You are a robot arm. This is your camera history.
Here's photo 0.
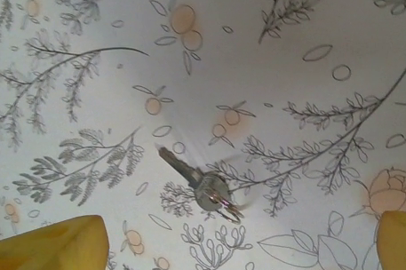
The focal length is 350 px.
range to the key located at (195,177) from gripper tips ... 6.8 cm
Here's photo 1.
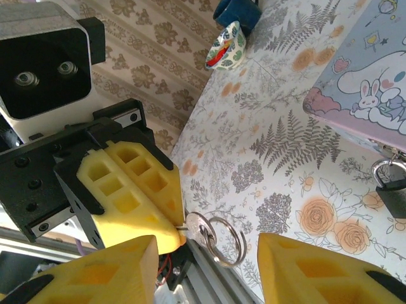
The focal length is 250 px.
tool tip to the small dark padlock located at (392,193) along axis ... 8.4 cm
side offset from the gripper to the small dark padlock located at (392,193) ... 14.2 cm to the right
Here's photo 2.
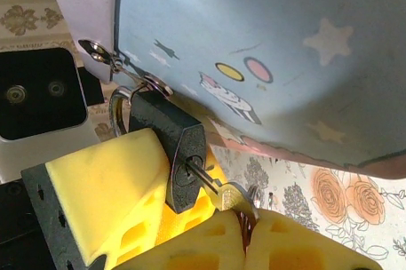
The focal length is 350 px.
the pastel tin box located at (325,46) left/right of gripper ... right
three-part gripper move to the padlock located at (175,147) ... 1.9 cm to the left / 1.6 cm up / 1.6 cm forward
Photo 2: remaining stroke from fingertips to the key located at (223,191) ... 0.9 cm
